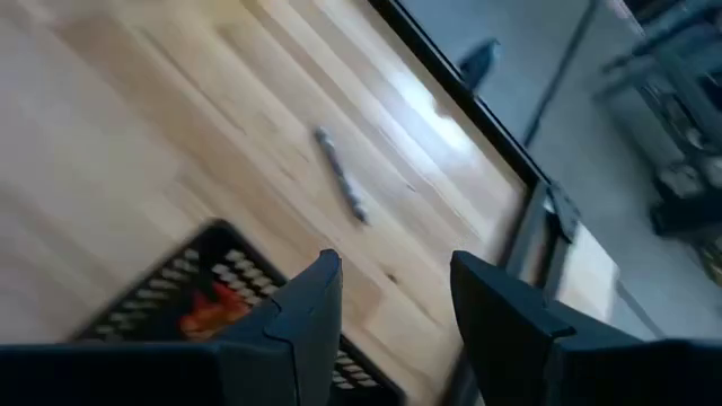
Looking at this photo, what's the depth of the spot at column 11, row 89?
Roughly 206 mm.

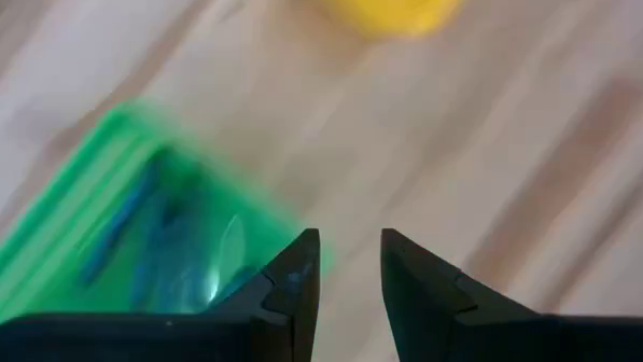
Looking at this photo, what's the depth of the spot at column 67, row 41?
Roughly 180 mm.

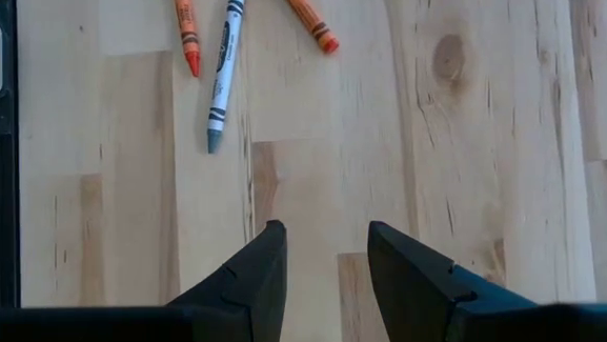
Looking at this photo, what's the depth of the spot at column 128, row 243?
Roughly 191 mm.

